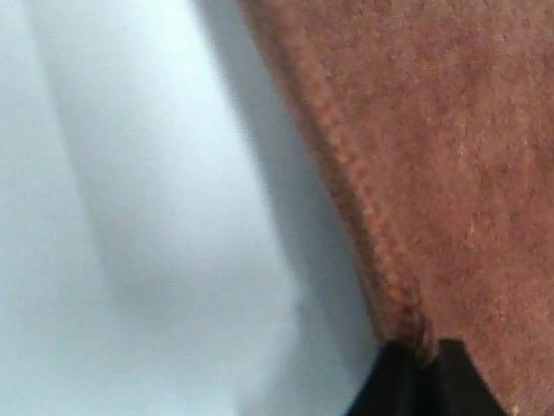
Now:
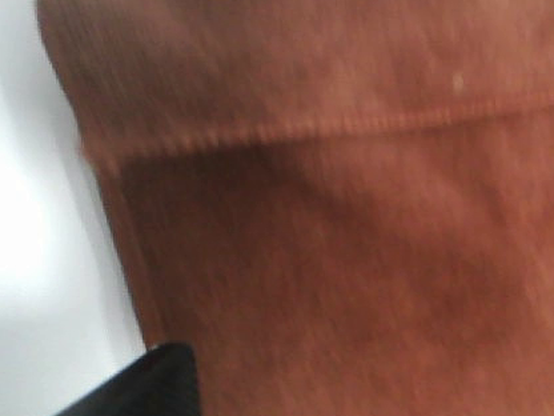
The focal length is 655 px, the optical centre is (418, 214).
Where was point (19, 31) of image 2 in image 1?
out of view
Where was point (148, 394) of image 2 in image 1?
on the gripper
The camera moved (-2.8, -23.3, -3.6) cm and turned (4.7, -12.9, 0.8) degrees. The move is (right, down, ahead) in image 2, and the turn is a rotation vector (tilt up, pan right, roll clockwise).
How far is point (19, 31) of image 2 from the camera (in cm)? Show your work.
Same point in image 1: out of view, so can't triangulate
Depth ≈ 14.8 cm
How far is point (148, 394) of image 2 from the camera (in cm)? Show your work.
Same point in image 1: it moves with the camera, so can't triangulate
Depth ≈ 9.8 cm
